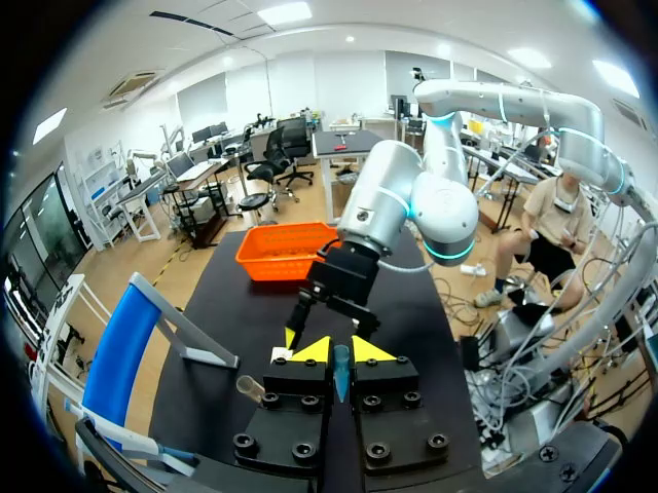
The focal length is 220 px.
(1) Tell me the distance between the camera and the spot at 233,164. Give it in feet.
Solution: 13.3 ft
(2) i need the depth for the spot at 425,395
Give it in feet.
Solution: 1.1 ft
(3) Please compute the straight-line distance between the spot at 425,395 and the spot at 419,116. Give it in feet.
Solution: 17.8 ft
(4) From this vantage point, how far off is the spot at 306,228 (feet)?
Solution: 2.0 ft
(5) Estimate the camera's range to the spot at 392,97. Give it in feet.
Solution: 12.6 ft
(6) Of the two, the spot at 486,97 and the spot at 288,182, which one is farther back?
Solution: the spot at 288,182
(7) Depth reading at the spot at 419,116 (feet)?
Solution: 13.4 ft
